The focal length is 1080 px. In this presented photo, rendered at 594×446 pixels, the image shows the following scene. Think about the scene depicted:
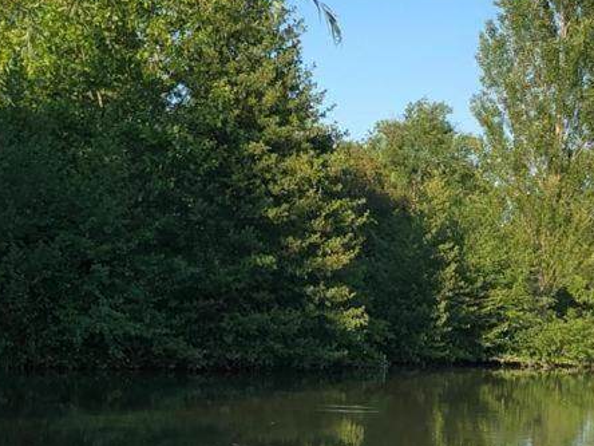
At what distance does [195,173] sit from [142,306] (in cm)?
361

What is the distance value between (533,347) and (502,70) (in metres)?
9.27

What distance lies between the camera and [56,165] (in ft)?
86.6

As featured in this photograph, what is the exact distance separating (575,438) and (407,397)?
279 inches

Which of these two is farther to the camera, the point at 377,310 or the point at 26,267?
the point at 377,310

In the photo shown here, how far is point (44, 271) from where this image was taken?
26.2 meters

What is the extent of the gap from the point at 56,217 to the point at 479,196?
768 inches

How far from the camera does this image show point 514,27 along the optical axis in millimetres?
34971

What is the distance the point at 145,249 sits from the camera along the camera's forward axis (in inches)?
1098

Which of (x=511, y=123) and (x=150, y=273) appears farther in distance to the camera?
(x=511, y=123)

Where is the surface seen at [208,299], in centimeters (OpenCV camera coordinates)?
(-233, 200, 2826)

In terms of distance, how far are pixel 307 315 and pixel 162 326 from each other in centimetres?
390

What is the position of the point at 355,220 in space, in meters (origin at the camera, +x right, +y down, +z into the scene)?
(1.62, -0.06, 30.12)

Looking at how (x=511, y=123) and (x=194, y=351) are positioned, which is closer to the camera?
(x=194, y=351)

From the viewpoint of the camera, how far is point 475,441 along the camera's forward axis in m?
16.7

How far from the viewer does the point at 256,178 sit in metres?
27.7

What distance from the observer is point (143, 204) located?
27951mm

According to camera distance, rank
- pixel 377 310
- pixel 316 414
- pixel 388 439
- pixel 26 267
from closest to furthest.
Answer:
pixel 388 439 → pixel 316 414 → pixel 26 267 → pixel 377 310

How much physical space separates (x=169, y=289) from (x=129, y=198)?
2532mm

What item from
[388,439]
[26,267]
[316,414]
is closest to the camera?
[388,439]

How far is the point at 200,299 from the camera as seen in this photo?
28168 millimetres

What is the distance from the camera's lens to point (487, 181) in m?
36.1

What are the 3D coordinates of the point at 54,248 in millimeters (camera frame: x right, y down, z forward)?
(-5849, 622, 26088)
